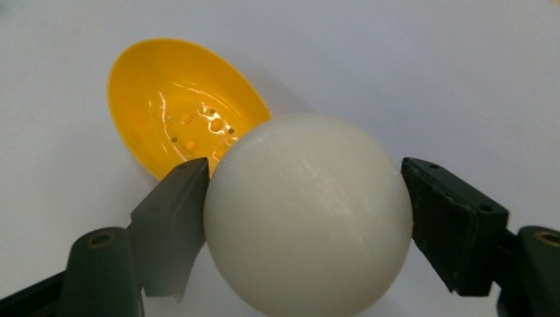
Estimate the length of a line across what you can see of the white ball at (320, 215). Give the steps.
Actual span: about 6.2 cm
Opposite edges: (205, 215), (411, 215)
Apparent span = 411 - 205 = 206 px
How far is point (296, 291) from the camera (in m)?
0.08
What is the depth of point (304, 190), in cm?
7.8
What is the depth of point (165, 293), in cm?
6.8
